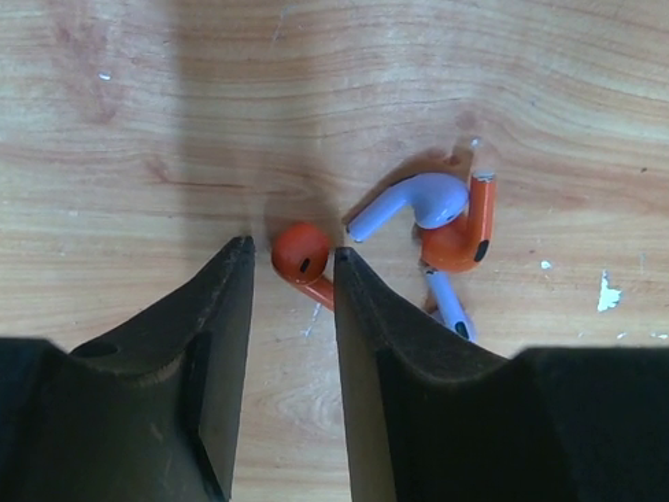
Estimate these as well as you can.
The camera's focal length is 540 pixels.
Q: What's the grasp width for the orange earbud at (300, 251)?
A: about 1.4 centimetres
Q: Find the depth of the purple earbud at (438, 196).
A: about 13.3 centimetres
